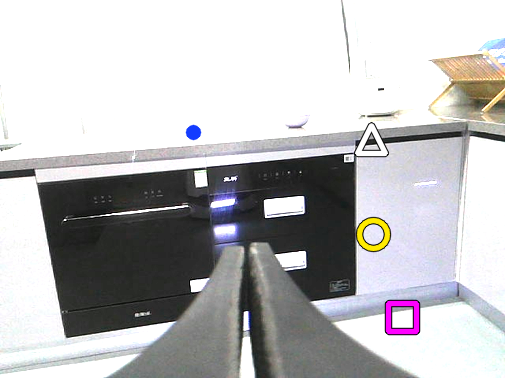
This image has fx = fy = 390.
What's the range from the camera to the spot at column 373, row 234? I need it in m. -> ~1.62 m
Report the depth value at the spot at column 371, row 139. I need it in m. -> ~1.51 m
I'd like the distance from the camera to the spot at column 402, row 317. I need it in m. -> ~1.68 m
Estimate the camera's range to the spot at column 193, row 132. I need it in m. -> ~1.69 m
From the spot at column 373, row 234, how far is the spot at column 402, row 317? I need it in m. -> ~0.39 m
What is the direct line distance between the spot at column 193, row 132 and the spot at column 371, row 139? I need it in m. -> ~0.74 m
